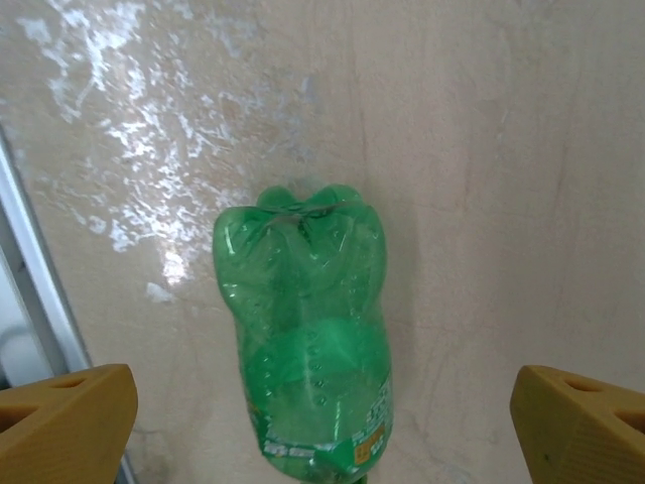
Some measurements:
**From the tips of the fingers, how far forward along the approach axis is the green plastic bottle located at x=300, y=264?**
About 41 millimeters

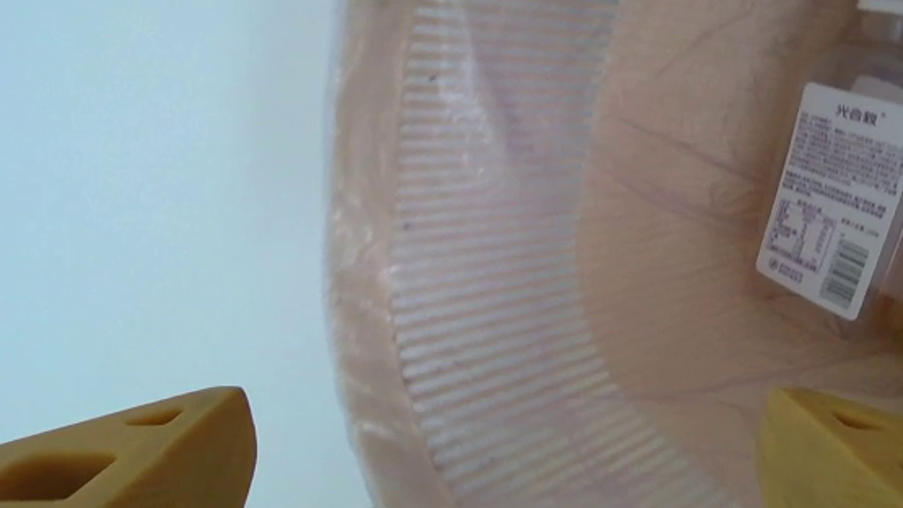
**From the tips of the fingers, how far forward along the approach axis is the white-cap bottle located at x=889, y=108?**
About 170 millimeters

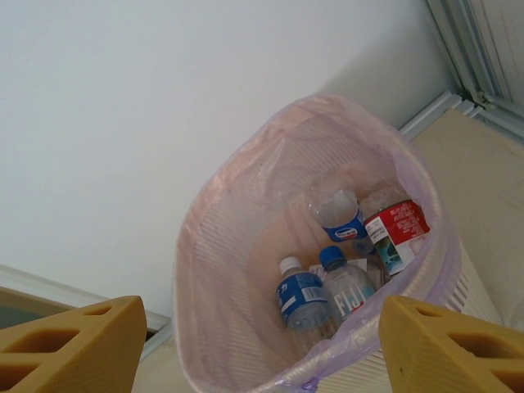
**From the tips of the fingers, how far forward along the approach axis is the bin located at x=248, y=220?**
About 292 millimeters

